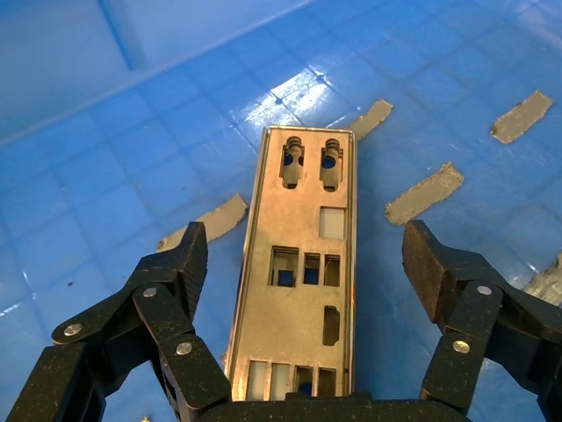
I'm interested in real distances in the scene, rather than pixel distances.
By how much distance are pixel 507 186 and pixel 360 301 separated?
0.094m

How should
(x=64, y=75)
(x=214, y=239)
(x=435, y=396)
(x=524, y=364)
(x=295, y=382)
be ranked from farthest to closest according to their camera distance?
(x=64, y=75) → (x=214, y=239) → (x=295, y=382) → (x=524, y=364) → (x=435, y=396)

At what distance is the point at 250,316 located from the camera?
145 mm

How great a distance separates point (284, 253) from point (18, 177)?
144 mm

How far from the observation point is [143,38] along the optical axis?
20.9 centimetres

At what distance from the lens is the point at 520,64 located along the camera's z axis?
223mm

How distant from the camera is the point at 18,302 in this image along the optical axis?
16.1 cm

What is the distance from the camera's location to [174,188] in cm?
18.7

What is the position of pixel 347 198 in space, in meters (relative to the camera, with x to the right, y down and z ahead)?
(0.029, -0.005, 0.168)

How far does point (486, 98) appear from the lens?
211 millimetres

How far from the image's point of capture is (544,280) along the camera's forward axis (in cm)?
16.0

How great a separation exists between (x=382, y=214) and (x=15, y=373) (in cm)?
16.7

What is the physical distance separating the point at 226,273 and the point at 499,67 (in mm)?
195

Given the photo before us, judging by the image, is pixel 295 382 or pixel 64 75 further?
pixel 64 75

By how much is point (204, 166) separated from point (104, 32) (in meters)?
0.087

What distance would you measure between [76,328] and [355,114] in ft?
0.544

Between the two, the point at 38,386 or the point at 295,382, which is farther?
the point at 295,382

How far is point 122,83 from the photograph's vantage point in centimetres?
22.0

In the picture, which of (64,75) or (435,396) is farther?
(64,75)

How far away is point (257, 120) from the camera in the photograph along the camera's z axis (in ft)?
0.678

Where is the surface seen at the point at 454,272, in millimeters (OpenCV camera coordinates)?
(54, 19, 119)

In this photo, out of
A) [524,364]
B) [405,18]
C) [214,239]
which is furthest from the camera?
[405,18]

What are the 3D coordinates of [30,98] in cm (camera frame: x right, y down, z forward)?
(-13.1, -5.9, 19.8)
